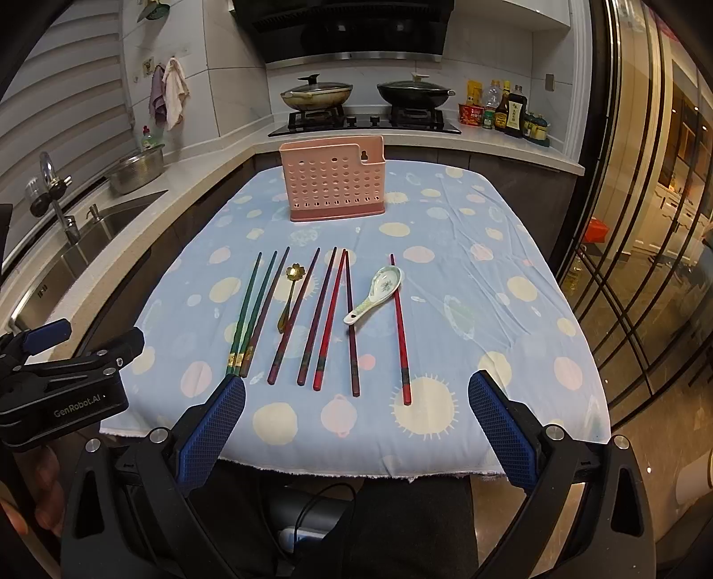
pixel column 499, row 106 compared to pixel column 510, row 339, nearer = pixel column 510, row 339
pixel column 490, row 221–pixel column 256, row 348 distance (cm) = 48.8
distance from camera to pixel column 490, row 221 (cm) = 50.4
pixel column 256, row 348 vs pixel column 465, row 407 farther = pixel column 256, row 348
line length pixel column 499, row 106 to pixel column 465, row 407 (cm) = 140.4
